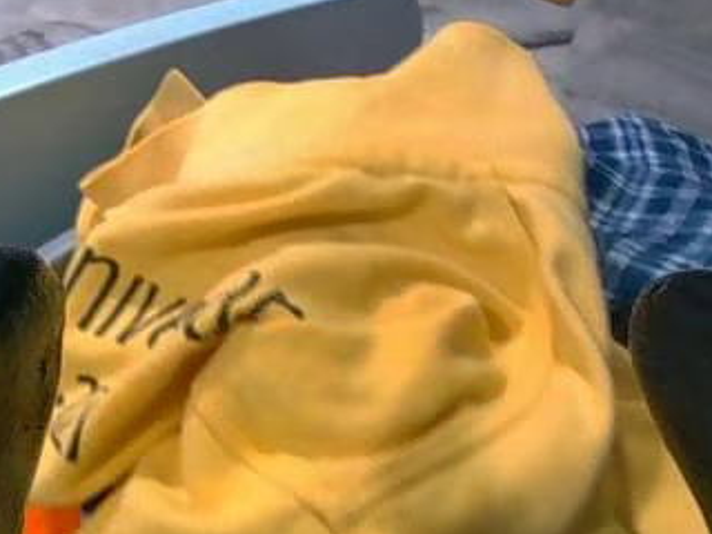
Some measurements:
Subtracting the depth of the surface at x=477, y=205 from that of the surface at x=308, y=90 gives 0.075 m.
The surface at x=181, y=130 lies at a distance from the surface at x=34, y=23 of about 1.233 m.
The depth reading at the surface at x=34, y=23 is 1.440 m.
